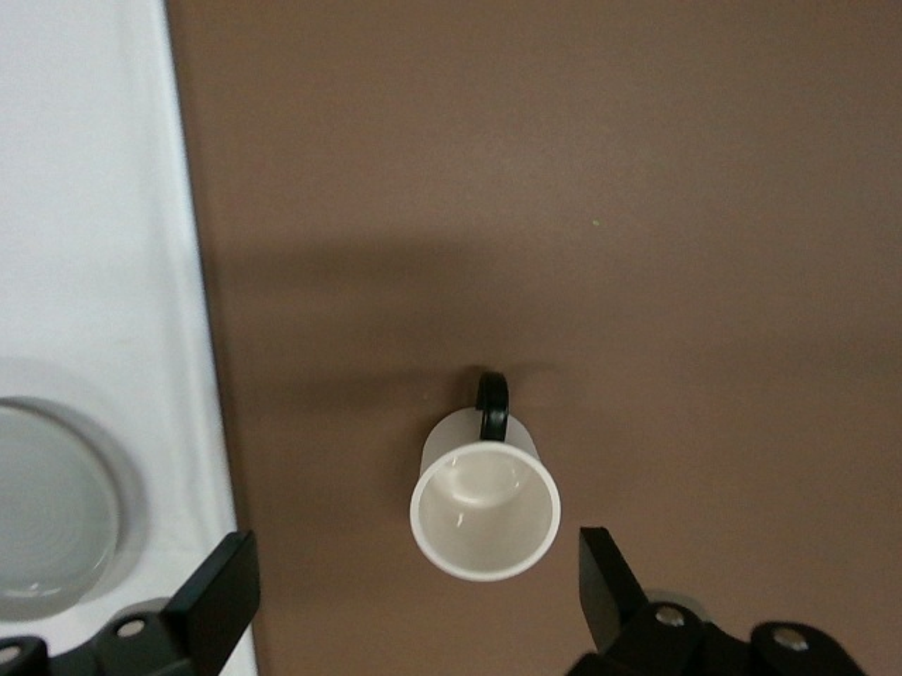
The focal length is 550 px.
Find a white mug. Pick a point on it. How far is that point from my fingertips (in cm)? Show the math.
Where the fingertips would meet: pixel (418, 538), depth ≈ 16.4 cm
White mug: pixel (486, 500), depth ≈ 42.6 cm
Forward = object depth - fingertip depth = 42.6 - 16.4 = 26.2 cm
Right of the fingertips ≈ 3.6 cm
Down from the fingertips ≈ 6.6 cm
Straight-line distance = √(forward² + right² + down²) = √(26.2² + 3.6² + 6.6²) = 27.3 cm
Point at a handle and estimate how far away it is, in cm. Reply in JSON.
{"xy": [493, 402], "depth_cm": 36.3}
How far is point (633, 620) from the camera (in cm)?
10.5
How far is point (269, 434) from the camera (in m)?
0.424
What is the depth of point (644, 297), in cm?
40.0
